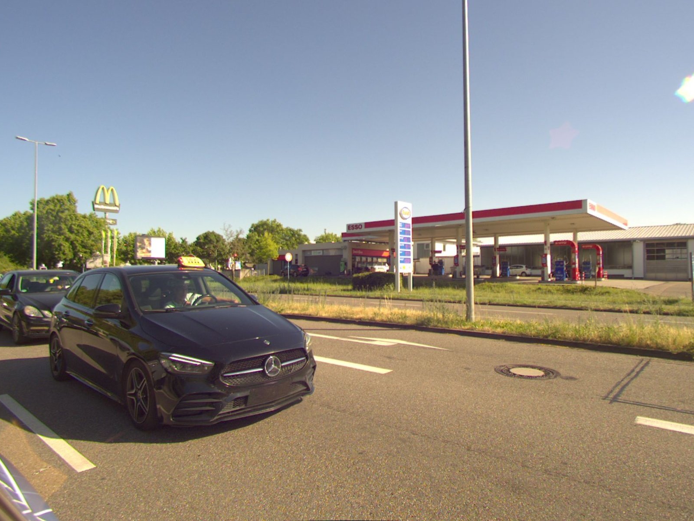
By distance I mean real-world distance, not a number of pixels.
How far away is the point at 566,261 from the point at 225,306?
35346mm

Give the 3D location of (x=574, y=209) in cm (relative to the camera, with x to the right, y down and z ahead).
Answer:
(1644, -360, 3111)

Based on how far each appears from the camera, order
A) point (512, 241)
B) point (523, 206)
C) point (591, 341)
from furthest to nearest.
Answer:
point (512, 241)
point (523, 206)
point (591, 341)

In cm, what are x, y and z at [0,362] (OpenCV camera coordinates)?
(-558, 160, 704)

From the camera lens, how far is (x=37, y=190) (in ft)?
99.4

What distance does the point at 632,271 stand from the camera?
48.3 meters

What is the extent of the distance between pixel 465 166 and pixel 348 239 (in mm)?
44754

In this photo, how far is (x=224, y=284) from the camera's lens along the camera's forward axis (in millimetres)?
5642

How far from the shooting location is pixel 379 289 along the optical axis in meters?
31.9

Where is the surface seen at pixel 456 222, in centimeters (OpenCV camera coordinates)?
(952, -316, 3732)

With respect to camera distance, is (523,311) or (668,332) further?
(523,311)

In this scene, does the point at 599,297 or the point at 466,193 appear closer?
the point at 466,193

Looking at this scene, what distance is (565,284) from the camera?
112 ft

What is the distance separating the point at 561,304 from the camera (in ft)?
65.6

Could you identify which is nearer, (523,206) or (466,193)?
(466,193)

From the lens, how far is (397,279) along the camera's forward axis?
3100cm

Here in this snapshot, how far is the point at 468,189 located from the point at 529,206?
26.1 meters

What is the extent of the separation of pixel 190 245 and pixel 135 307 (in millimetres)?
69949

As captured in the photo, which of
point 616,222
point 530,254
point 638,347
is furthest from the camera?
point 530,254

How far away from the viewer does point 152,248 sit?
54753 millimetres

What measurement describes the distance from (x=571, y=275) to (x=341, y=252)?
26.6m

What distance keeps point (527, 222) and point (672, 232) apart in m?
24.2

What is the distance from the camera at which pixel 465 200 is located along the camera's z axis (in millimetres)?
9783
